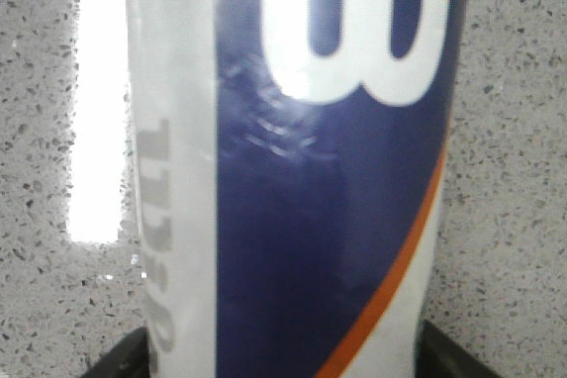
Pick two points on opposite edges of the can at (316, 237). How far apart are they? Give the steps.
Actual size ≈ 5.2 cm
Edge pixels: (141, 237), (435, 237)
Size in pixels = 435 − 141 = 294 px
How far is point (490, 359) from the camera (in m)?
0.18
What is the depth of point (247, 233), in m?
0.07
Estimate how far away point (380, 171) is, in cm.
7.4
